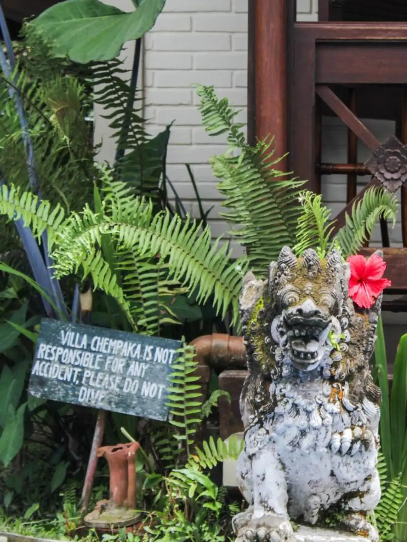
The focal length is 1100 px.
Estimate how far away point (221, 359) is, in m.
4.59
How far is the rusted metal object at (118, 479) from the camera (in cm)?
450.4
